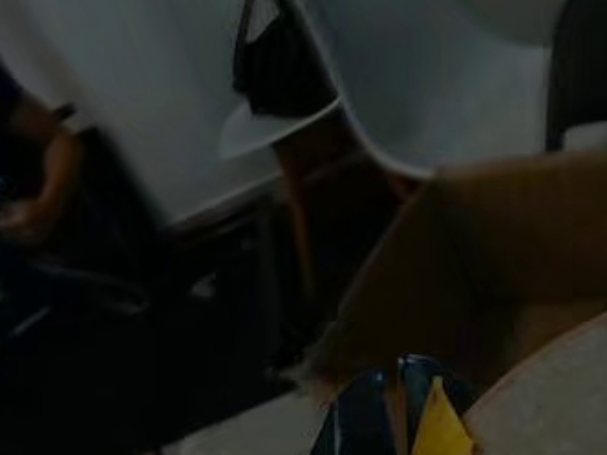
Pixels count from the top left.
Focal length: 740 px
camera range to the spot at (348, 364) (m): 0.556
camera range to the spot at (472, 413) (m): 0.070
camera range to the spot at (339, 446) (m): 0.080
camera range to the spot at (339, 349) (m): 0.556
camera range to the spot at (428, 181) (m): 0.731
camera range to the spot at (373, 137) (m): 1.154
